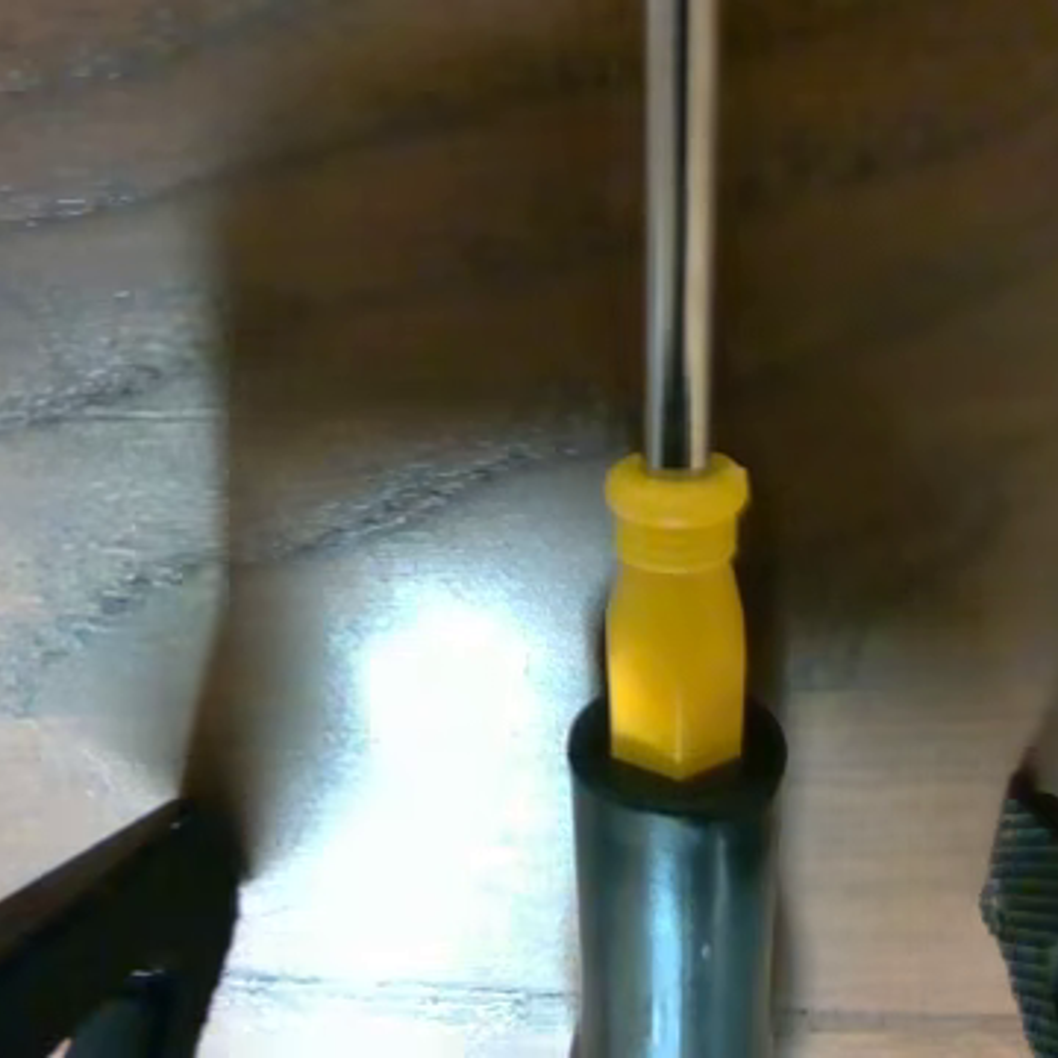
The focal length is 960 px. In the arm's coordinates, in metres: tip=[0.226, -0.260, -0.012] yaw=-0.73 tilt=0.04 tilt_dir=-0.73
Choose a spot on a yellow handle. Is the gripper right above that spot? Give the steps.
Yellow handle: pixel (674, 615)
Where the gripper would land: (594, 874)
Offset right in the picture ≈ 0.005 m
Offset up in the picture ≈ 0.037 m
Picture right, in the arm's axes = (cos(yaw), sin(yaw)) = (cos(-0.73), sin(-0.73)) = (0.745, -0.667)
Picture up, in the arm's axes = (-sin(yaw), cos(yaw)) = (0.667, 0.745)
Move = offset right * picture right + offset up * picture up = 0.005 * (0.745, -0.667) + 0.037 * (0.667, 0.745) = (0.028, 0.024) m
Target = tip + move = (0.226, -0.260) + (0.028, 0.024) = (0.254, -0.236) m
Length of the move = sqrt(0.028^2 + 0.024^2) = 0.037 m
Lined up (within 0.02 m)? 0.037 >= 0.02, so no
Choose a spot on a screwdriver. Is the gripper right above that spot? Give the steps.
Screwdriver: pixel (674, 747)
Where the gripper would land: (594, 874)
Offset right in the picture ≈ 0.006 m
Offset up in the picture ≈ 0.025 m
Picture right, in the arm's axes = (cos(yaw), sin(yaw)) = (cos(-0.73), sin(-0.73)) = (0.745, -0.667)
Picture up, in the arm's axes = (-sin(yaw), cos(yaw)) = (0.667, 0.745)
Move = offset right * picture right + offset up * picture up = 0.006 * (0.745, -0.667) + 0.025 * (0.667, 0.745) = (0.021, 0.015) m
Target = tip + move = (0.226, -0.260) + (0.021, 0.015) = (0.247, -0.245) m
Length of the move = sqrt(0.021^2 + 0.015^2) = 0.026 m
Lined up (within 0.02 m)? 0.026 >= 0.02, so no
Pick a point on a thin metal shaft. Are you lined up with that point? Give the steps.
Thin metal shaft: pixel (686, 230)
Where the gripper would land: (594, 874)
Offset right in the picture ≈ 0.006 m
Offset up in the picture ≈ 0.062 m
Picture right, in the arm's axes = (cos(yaw), sin(yaw)) = (cos(-0.73), sin(-0.73)) = (0.745, -0.667)
Picture up, in the arm's axes = (-sin(yaw), cos(yaw)) = (0.667, 0.745)
Move = offset right * picture right + offset up * picture up = 0.006 * (0.745, -0.667) + 0.062 * (0.667, 0.745) = (0.046, 0.042) m
Target = tip + move = (0.226, -0.260) + (0.046, 0.042) = (0.272, -0.218) m
Length of the move = sqrt(0.046^2 + 0.042^2) = 0.062 m
Lined up (within 0.02 m)? 0.062 >= 0.02, so no
